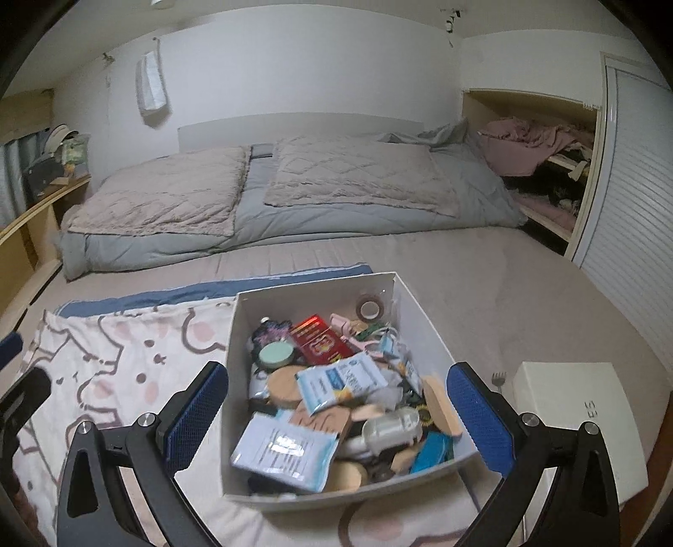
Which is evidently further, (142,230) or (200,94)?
(200,94)

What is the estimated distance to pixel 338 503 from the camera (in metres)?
0.196

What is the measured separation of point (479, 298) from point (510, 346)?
15.7 cm

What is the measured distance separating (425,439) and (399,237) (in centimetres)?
66.3

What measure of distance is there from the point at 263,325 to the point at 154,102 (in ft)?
3.351

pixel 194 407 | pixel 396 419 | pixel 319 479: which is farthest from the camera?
pixel 396 419

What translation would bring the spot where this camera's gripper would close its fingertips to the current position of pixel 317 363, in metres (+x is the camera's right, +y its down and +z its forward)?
(-0.026, 0.059, 0.183)

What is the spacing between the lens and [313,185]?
762mm

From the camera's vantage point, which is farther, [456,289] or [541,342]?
[456,289]

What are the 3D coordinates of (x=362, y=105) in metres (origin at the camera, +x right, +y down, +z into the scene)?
(0.108, -0.792, 0.925)

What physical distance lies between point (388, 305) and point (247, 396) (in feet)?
0.837

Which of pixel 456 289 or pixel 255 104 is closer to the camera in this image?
pixel 456 289

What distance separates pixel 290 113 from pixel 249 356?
985mm

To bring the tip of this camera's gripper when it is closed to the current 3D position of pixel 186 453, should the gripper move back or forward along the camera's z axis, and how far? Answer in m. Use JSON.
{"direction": "back", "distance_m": 0.069}

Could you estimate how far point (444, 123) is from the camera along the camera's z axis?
102.1 centimetres

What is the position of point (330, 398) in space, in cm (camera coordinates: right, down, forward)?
(-0.8, 11.8, 25.8)

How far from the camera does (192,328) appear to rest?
0.438 meters

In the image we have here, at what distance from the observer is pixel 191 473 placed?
0.745ft

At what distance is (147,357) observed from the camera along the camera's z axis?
373 millimetres

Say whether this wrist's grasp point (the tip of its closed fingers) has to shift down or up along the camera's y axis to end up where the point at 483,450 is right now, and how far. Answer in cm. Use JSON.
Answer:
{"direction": "down", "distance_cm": 2.0}

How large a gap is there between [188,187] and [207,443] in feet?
2.514

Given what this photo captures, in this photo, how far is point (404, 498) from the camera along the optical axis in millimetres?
217

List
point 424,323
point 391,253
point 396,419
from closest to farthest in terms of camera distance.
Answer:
point 396,419 < point 424,323 < point 391,253

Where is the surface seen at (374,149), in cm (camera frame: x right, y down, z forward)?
(13.6, -50.7, 84.9)

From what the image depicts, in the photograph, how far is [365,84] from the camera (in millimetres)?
867

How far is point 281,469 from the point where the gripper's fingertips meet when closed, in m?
0.147

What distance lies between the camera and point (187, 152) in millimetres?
809
